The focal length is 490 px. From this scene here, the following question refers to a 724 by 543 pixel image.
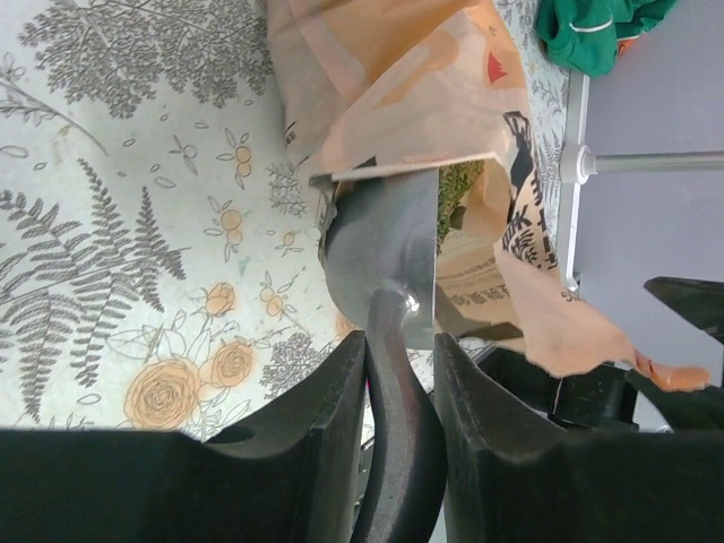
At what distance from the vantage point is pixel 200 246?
0.263 m

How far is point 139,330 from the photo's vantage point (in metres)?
0.245

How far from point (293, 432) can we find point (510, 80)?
159mm

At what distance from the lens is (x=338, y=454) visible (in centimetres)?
8.5

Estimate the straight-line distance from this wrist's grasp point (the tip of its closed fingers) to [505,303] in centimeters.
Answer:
6.0

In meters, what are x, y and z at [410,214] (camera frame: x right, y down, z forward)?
(0.016, -0.018, 0.156)

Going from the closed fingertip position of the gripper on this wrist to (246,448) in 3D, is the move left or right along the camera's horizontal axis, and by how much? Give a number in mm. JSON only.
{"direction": "left", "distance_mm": 27}

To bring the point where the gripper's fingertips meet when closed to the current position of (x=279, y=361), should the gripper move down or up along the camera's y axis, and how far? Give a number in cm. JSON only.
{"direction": "down", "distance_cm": 3.7}

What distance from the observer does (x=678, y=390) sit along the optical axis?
24.5 centimetres

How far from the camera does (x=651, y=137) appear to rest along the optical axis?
2.247ft

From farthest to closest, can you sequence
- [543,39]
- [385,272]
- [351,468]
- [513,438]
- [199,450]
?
[543,39], [385,272], [351,468], [513,438], [199,450]

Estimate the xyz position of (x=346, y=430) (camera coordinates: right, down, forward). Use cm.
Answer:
(-0.3, 3.1, 9.7)

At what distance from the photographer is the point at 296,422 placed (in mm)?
79

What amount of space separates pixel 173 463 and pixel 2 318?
0.212 meters

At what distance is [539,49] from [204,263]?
49.4cm

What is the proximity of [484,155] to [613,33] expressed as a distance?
57.6 cm

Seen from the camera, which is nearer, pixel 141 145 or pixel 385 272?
pixel 385 272

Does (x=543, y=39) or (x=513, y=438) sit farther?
(x=543, y=39)

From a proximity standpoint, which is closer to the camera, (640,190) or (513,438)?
(513,438)

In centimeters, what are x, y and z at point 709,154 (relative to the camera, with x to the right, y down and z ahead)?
(42.9, -14.5, 55.8)

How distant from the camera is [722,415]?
0.766ft

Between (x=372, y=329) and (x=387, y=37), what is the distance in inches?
5.61

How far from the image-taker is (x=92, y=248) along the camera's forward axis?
22.4 cm

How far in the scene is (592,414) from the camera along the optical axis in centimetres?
46.7

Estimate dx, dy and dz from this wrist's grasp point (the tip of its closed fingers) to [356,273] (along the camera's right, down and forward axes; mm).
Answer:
(-14, -20, 14)

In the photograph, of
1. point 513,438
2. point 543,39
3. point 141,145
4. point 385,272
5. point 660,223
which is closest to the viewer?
point 513,438

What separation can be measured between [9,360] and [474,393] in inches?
7.82
